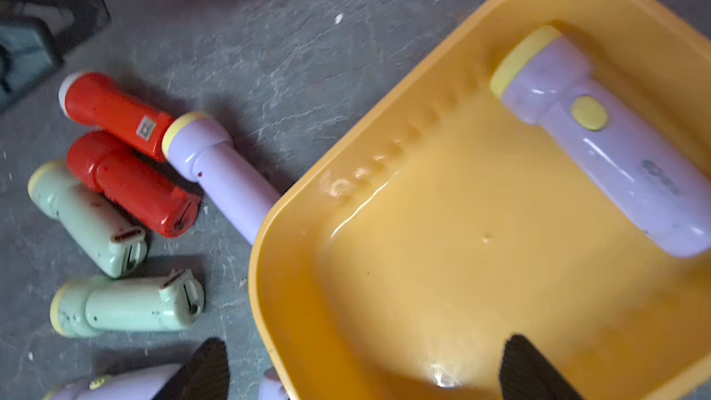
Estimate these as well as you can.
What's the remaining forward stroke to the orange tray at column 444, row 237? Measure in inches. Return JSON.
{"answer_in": 5.3}

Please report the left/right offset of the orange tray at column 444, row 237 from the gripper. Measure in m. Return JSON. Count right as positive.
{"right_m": 0.053}

